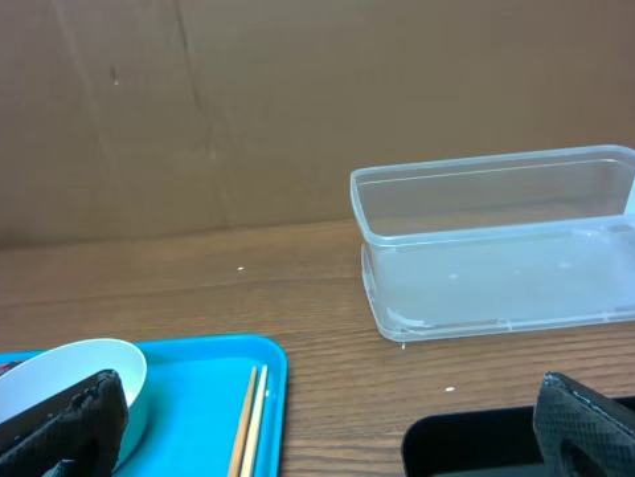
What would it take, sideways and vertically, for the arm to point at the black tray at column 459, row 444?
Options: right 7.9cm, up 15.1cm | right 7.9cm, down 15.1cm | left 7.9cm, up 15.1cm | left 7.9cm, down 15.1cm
right 7.9cm, down 15.1cm
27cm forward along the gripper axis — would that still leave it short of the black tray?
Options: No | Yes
No
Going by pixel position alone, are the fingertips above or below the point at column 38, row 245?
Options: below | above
below
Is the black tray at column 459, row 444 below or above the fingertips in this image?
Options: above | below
below
